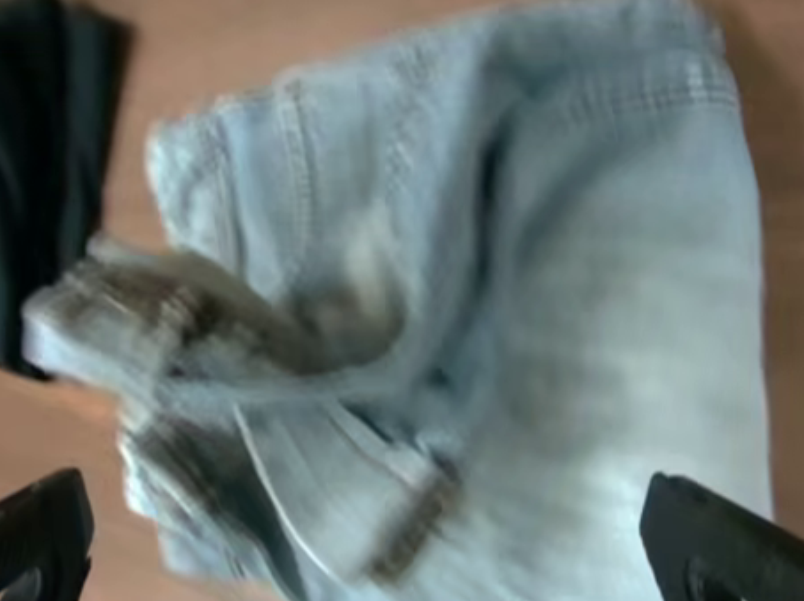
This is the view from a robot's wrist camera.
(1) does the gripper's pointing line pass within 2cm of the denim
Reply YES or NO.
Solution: NO
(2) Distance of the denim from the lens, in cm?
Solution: 20.8cm from the camera.
